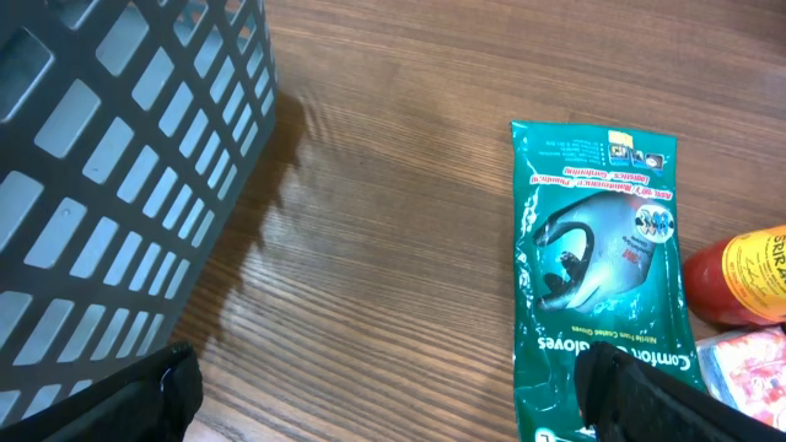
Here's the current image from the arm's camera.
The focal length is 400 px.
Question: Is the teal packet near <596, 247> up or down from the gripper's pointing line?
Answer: Down.

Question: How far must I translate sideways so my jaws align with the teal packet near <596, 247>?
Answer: 15.4 cm to the right.

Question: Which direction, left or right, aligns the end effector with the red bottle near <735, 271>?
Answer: Right.

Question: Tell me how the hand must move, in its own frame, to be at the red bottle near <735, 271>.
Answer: 22.7 cm to the right, 7.2 cm down, 15.0 cm forward.

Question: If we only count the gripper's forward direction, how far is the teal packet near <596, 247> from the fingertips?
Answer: 19.2 cm.

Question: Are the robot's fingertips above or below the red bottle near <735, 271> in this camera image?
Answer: Below.

